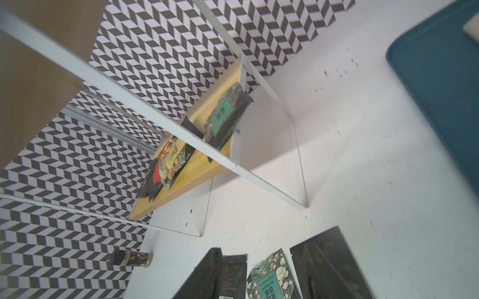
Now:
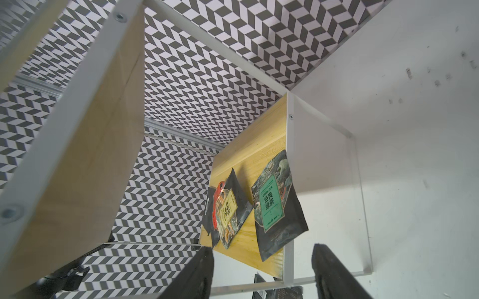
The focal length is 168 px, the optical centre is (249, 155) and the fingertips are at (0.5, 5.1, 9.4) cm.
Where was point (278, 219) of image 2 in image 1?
[229, 115]
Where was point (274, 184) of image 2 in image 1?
[227, 101]
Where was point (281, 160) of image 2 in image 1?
[234, 85]
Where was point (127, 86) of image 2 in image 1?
out of view
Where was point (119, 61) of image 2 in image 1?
out of view
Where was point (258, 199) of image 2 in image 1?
[210, 123]
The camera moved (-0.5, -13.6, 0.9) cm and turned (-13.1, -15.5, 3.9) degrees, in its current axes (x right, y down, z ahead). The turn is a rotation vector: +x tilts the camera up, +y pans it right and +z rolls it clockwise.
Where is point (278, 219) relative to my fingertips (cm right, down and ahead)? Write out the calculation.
In image 1: (229, 115)
Lens distortion: small
Without the rotation = (229, 115) rotated by (13.1, 15.5, -3.9) degrees = (271, 71)
Parallax in y = 71 − 219 = -148 px
Pixels from centre = 71 − 155 = -84 px
Depth = (focal length × move down − pixels from centre × move ahead) ÷ parallax = (168 × (-13.6) − (-84) × 0.9) ÷ (-148) = (-2284.8 − (-75.6)) ÷ (-148) = -2209.2 ÷ (-148) = 14.9 cm
Right of the camera ≈ 2.6 cm
Down from the camera ≈ 5.3 cm
From the fingertips = (right, down, depth) − fingertips = (2.6, 5.3, 14.9) − (0.5, 5.1, 9.4) = (2.1, 0.2, 5.5) cm
Would the fingertips close on that exact spot? no
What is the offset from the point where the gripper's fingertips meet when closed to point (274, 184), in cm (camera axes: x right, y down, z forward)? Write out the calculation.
In image 1: (227, 101)
Lens distortion: small
Without the rotation = (227, 101) rotated by (13.1, 15.5, -3.9) degrees = (268, 55)
Parallax in y = 55 − 184 = -129 px
Pixels from centre = 55 − 155 = -100 px
Depth = (focal length × move down − pixels from centre × move ahead) ÷ parallax = (168 × (-13.6) − (-100) × 0.9) ÷ (-129) = (-2284.8 − (-90)) ÷ (-129) = -2194.8 ÷ (-129) = 17.0 cm
Right of the camera ≈ 2.5 cm
Down from the camera ≈ 2.7 cm
From the fingertips = (right, down, depth) − fingertips = (2.5, 2.7, 17.0) − (0.5, 5.1, 9.4) = (2.0, -2.4, 7.6) cm
Would the fingertips close on that exact spot? no
